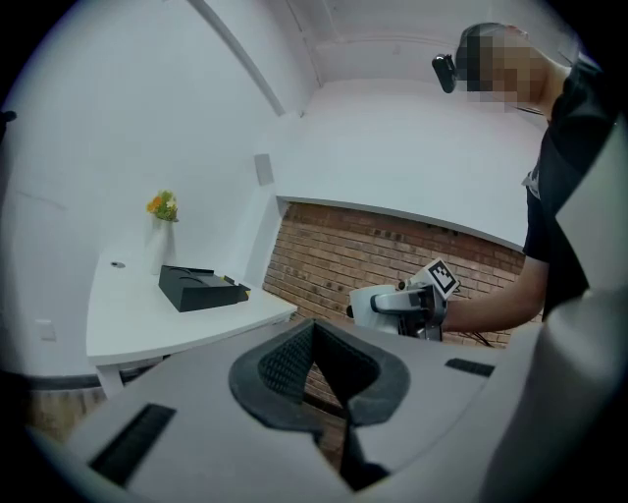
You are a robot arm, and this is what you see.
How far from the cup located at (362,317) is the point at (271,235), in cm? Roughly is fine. 100 centimeters
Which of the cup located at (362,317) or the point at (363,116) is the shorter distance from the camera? The cup located at (362,317)
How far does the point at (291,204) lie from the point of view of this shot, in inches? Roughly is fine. 45 inches
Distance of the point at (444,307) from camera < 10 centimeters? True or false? False
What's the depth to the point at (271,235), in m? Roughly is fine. 1.10 meters
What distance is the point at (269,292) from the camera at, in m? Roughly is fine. 1.08 meters
